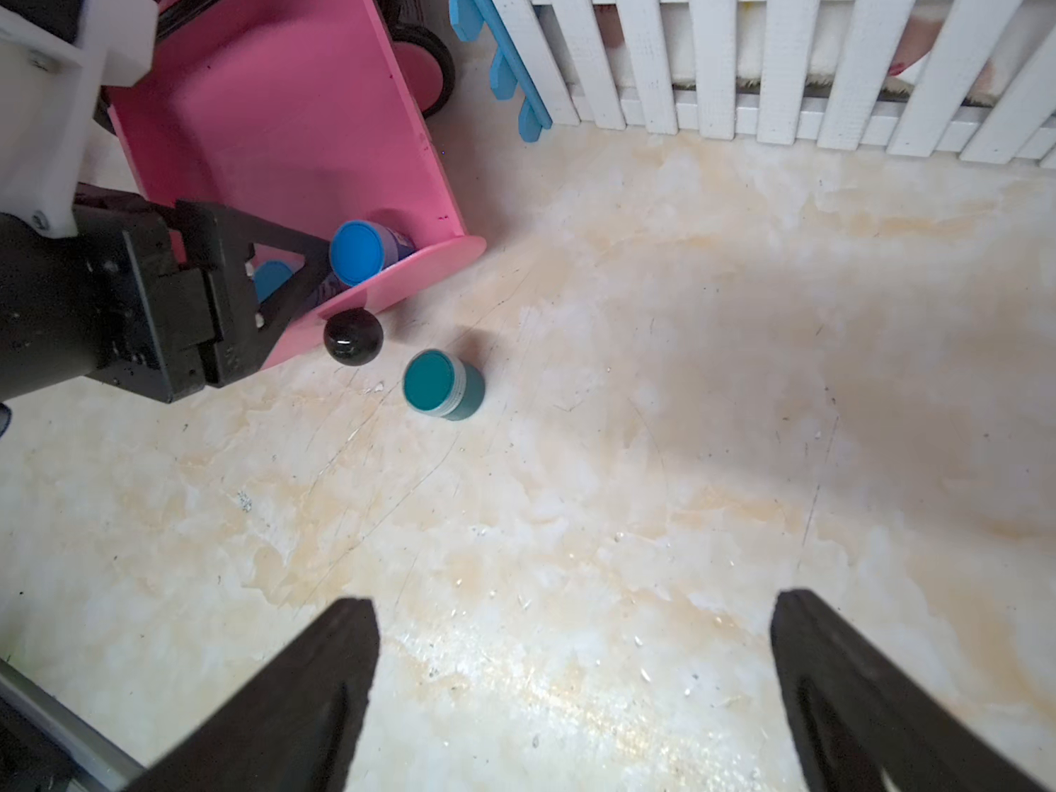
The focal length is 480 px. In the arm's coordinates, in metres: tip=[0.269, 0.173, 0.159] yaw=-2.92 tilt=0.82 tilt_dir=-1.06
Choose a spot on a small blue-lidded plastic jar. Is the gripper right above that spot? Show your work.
Small blue-lidded plastic jar: pixel (443, 383)
Where the gripper would land: (661, 570)
Gap right in the picture ≈ -0.105 m
Gap up in the picture ≈ 0.085 m
Picture right, in the arm's axes = (cos(yaw), sin(yaw)) = (cos(-2.92), sin(-2.92)) = (-0.976, -0.220)
Picture up, in the arm's axes = (-sin(yaw), cos(yaw)) = (0.220, -0.976)
Move = gap right × picture right + gap up × picture up = -0.105 × (-0.976, -0.220) + 0.085 × (0.220, -0.976) = (0.121, -0.060) m
Goal = tip + move = (0.269, 0.173) + (0.121, -0.060) = (0.390, 0.113) m
Distance to move = √(0.121² + (-0.060)²) = 0.135 m
Lined up (within 0.02 m)? 0.135 ≥ 0.02, so no
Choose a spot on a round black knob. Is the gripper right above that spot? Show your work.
Round black knob: pixel (353, 334)
Where the gripper would land: (661, 570)
Gap right in the picture ≈ -0.153 m
Gap up in the picture ≈ 0.111 m
Picture right, in the arm's axes = (cos(yaw), sin(yaw)) = (cos(-2.92), sin(-2.92)) = (-0.976, -0.220)
Picture up, in the arm's axes = (-sin(yaw), cos(yaw)) = (0.220, -0.976)
Move = gap right × picture right + gap up × picture up = -0.153 × (-0.976, -0.220) + 0.111 × (0.220, -0.976) = (0.174, -0.075) m
Goal = tip + move = (0.269, 0.173) + (0.174, -0.075) = (0.443, 0.098) m
Distance to move = √(0.174² + (-0.075)²) = 0.189 m
Lined up (within 0.02 m)? 0.189 ≥ 0.02, so no
